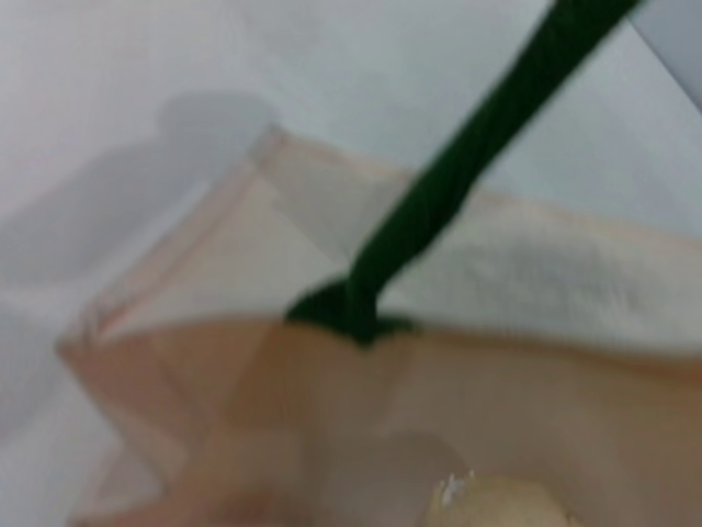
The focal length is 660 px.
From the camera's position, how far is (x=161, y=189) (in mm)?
405

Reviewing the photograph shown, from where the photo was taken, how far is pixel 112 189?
399mm

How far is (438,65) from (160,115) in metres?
0.218

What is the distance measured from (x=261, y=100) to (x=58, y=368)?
0.229 meters

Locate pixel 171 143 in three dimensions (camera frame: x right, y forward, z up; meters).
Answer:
(-0.120, 0.430, 0.079)

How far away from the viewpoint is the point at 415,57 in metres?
0.526

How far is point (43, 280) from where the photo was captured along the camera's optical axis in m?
0.364

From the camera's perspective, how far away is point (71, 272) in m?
0.368

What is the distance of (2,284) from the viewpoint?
0.360m

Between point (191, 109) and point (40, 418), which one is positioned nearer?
point (40, 418)

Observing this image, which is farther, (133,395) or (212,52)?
(212,52)

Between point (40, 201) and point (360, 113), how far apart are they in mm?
217

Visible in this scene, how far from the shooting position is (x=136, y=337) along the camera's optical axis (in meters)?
0.348

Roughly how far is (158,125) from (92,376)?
18.0 cm

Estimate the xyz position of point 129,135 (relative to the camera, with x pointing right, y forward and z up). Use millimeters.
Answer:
(-146, 428, 83)

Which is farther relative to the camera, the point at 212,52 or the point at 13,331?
the point at 212,52

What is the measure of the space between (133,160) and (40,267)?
3.51 inches

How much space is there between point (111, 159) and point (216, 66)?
0.117 meters

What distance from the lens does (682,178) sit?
0.496m

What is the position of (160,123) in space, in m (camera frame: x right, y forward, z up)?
(-0.130, 0.440, 0.093)

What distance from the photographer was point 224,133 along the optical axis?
44.3cm
